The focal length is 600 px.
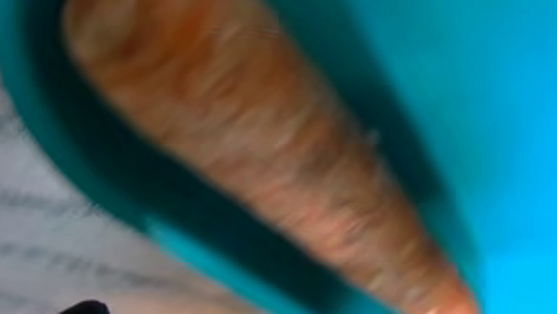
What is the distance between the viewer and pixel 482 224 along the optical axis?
0.143 meters

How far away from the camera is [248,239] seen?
0.121 metres

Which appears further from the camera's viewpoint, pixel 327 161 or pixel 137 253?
pixel 137 253

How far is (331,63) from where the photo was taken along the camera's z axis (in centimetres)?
11.7

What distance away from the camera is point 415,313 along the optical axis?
0.434 ft

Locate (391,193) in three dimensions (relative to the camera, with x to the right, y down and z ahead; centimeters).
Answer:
(2.2, 0.7, 11.5)

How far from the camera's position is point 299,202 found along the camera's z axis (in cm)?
10.4

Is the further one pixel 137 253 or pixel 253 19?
pixel 137 253

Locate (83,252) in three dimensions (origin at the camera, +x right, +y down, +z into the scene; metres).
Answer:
(-0.040, 0.020, 0.138)

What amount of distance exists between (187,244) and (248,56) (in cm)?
4.2

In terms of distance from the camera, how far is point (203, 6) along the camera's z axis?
0.086 metres

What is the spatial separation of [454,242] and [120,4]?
98mm

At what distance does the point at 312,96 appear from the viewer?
0.324 feet

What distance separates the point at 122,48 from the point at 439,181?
79 mm

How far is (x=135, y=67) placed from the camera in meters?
0.085

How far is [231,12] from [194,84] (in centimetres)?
1.2

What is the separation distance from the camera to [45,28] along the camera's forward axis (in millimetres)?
95

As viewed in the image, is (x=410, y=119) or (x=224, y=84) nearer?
(x=224, y=84)

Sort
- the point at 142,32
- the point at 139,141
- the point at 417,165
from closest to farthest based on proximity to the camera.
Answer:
the point at 142,32 < the point at 139,141 < the point at 417,165

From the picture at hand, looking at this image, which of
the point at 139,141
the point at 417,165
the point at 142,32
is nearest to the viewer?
the point at 142,32

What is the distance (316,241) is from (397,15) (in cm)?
4.5

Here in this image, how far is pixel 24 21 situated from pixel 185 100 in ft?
0.084

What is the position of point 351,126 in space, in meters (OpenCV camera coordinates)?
(0.013, -0.005, 0.108)
